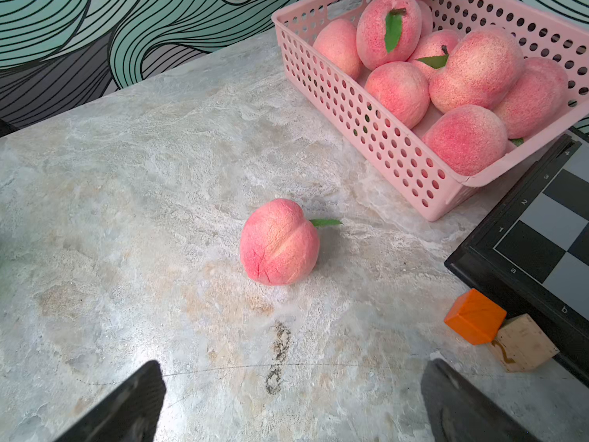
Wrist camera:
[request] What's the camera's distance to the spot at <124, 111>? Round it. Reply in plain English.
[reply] The distance between the camera and the spot at <124, 111> comes out to 42 cm.
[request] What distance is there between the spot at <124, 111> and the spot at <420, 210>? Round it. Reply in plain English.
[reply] Taking depth into account, the spot at <124, 111> and the spot at <420, 210> are 46 cm apart.
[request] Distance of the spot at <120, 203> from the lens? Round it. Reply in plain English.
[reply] The distance from the camera to the spot at <120, 203> is 34 cm.
